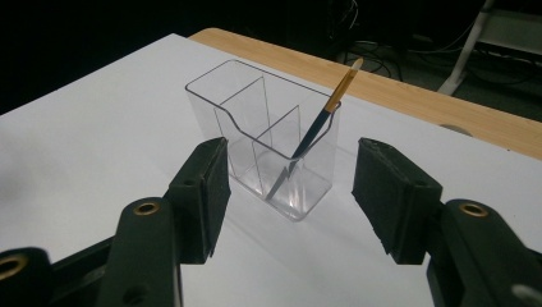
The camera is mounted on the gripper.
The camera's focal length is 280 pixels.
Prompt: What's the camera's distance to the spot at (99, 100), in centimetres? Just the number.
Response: 43.9

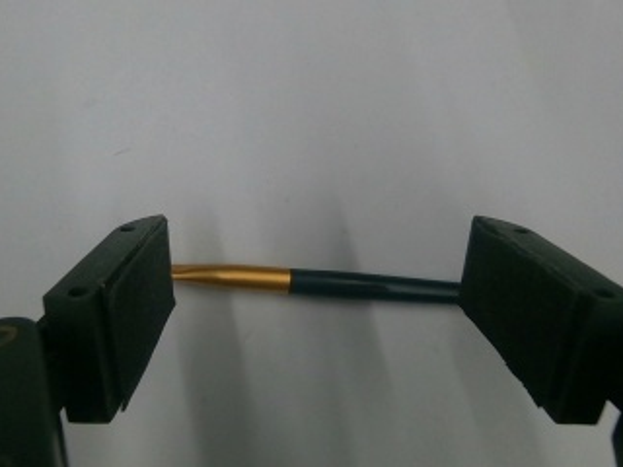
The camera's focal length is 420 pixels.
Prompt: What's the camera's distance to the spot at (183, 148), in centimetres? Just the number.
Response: 13.2

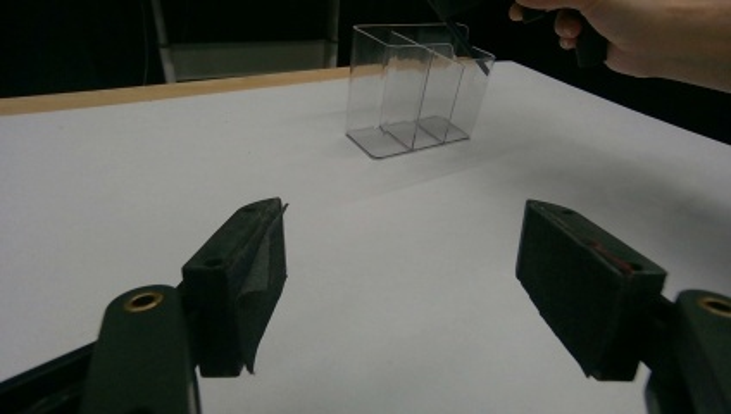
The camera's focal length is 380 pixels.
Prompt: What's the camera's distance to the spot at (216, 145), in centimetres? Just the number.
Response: 33.8

